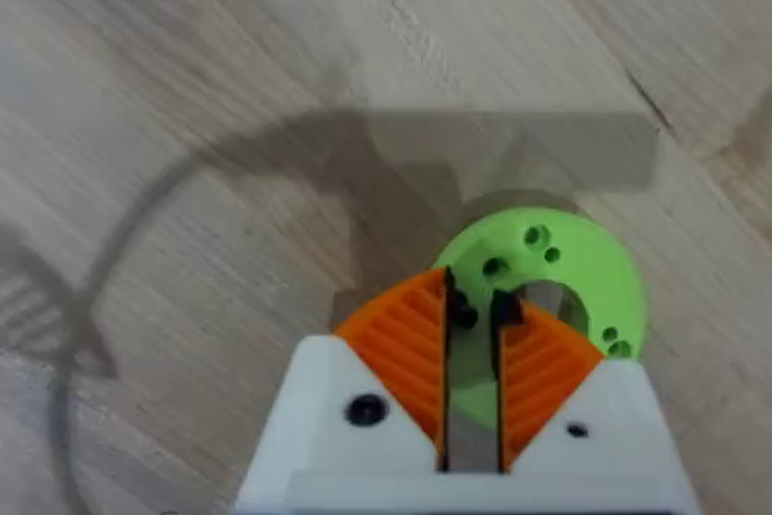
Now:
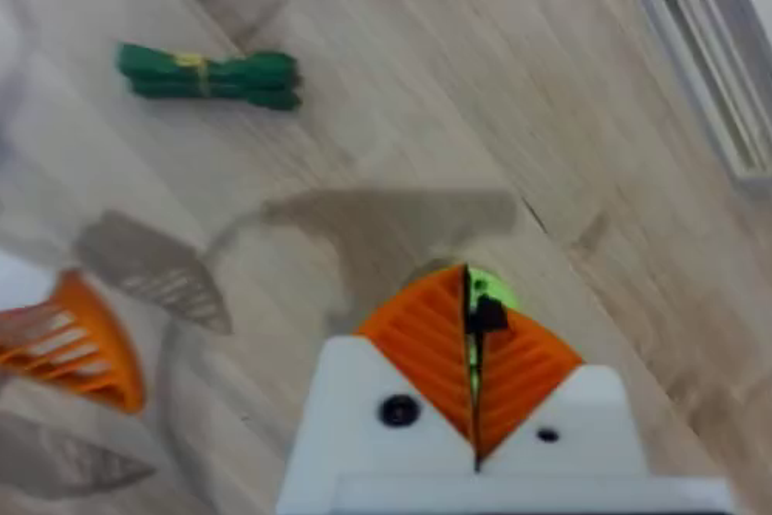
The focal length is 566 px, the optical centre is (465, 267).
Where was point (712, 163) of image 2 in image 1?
out of view
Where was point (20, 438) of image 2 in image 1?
out of view
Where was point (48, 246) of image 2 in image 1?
out of view
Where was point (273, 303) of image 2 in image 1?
[189, 313]
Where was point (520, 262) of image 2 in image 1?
[628, 192]
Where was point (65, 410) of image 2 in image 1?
out of view
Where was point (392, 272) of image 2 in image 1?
[397, 236]
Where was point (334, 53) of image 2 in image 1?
out of view
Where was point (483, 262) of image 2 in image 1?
[561, 199]
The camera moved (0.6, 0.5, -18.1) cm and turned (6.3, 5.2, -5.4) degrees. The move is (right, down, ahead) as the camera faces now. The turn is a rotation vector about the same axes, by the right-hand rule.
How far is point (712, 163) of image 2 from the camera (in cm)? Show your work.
Same point in image 1: out of view, so can't triangulate
Depth by eye ≈ 44.6 cm
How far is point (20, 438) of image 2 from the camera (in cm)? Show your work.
Same point in image 1: out of view, so can't triangulate
Depth by eye ≈ 35.0 cm
